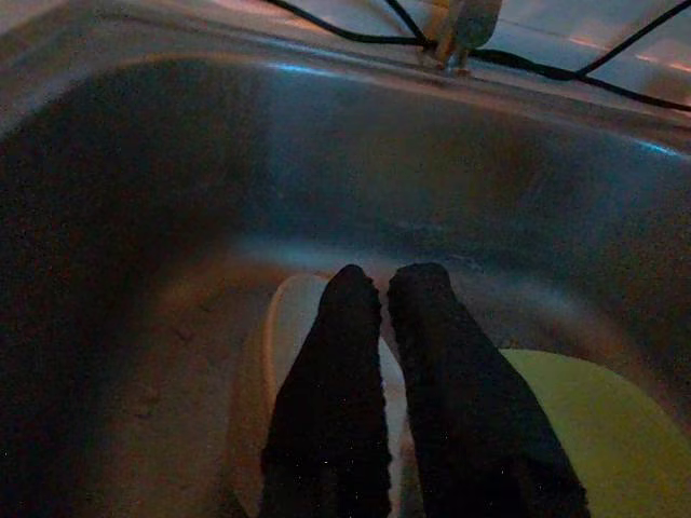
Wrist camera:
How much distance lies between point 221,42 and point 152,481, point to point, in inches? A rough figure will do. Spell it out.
ten inches
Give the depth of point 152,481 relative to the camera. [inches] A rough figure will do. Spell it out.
nine inches
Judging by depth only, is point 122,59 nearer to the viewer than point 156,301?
yes
